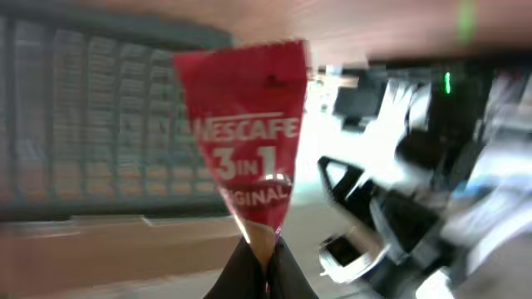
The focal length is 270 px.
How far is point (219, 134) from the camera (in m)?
0.07
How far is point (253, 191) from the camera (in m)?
0.07
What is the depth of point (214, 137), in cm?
7.2
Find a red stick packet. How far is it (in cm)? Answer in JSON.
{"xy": [244, 83], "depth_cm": 7.0}
